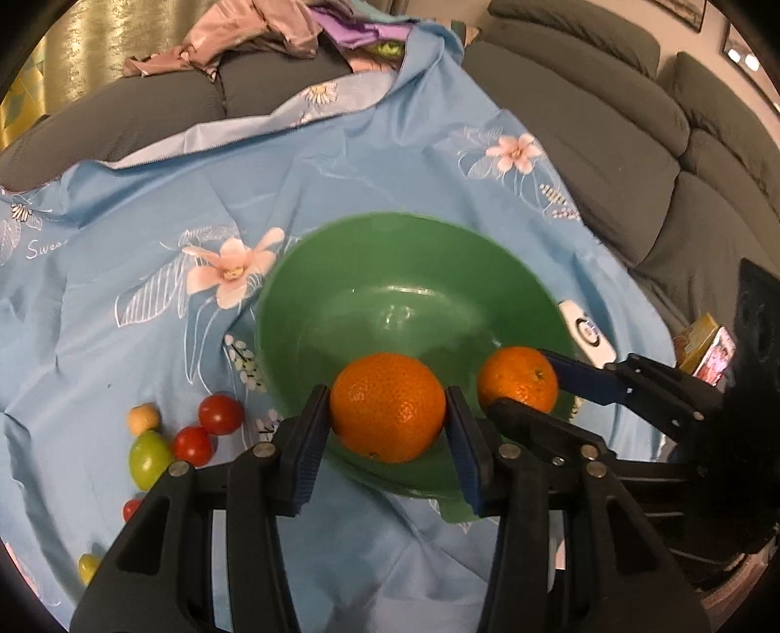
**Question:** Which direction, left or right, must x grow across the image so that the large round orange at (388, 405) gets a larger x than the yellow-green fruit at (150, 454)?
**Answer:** Right

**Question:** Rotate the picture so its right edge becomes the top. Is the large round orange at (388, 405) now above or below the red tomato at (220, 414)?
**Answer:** Above

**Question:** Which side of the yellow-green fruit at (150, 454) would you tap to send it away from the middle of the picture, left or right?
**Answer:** Right

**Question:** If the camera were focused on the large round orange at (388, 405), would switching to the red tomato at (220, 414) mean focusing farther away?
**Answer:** Yes

